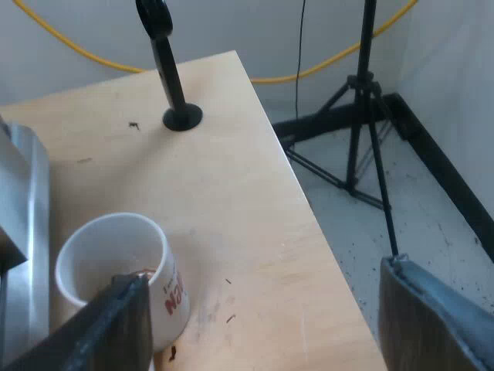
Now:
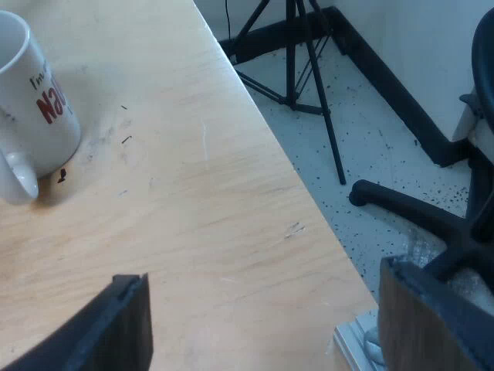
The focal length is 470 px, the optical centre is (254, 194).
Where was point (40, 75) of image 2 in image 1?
[170, 279]
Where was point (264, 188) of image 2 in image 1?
out of view
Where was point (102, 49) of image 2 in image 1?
[208, 212]
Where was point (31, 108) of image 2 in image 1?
[161, 310]
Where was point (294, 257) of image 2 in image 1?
out of view
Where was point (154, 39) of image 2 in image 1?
[255, 205]
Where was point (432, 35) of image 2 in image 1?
out of view
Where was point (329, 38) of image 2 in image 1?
[389, 122]
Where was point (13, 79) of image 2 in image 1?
[152, 293]
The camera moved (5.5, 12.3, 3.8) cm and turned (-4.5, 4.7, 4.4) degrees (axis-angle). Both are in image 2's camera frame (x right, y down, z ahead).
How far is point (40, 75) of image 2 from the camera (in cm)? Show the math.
Same point in image 1: (170, 279)
Lens distortion: small
Without the rotation = (170, 279) rotated by (4.5, -4.7, -4.4) degrees = (136, 250)
Parallax in y = 250 - 75 = 175 px
Pixels from centre = 250 - 194 = 56 px
Depth = (focal length × move down - pixels from centre × move ahead) / parallax = (470 × 12.3 - 56 × 3.8) / 175 = (5781 - 212.8) / 175 = 5568.2 / 175 = 31.8 cm
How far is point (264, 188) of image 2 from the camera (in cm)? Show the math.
Same point in image 1: out of view, so can't triangulate
Depth ≈ 34.4 cm
